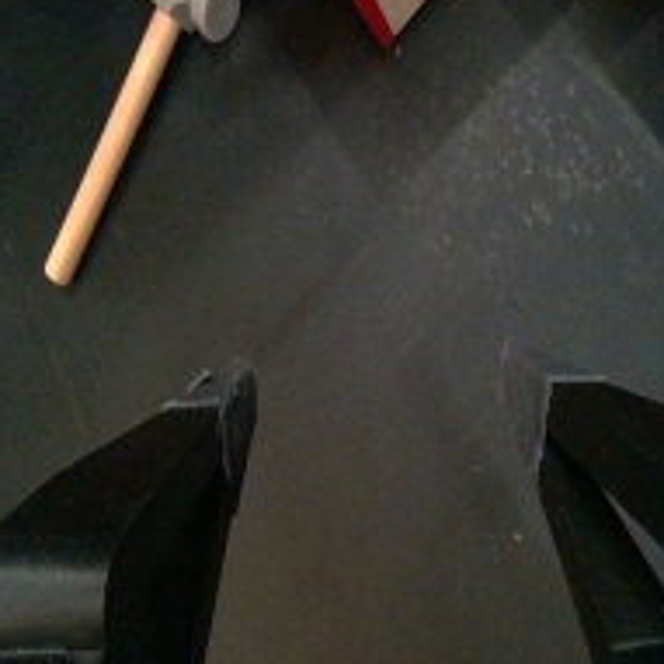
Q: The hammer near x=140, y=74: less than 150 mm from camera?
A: nope
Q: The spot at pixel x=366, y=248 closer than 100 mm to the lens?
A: nope
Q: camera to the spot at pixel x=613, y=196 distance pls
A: 216 mm
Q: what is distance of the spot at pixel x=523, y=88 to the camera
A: 234 mm
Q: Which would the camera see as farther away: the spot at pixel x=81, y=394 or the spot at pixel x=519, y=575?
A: the spot at pixel x=81, y=394
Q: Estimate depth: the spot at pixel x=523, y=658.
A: 215 mm
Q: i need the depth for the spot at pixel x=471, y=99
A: 243 mm
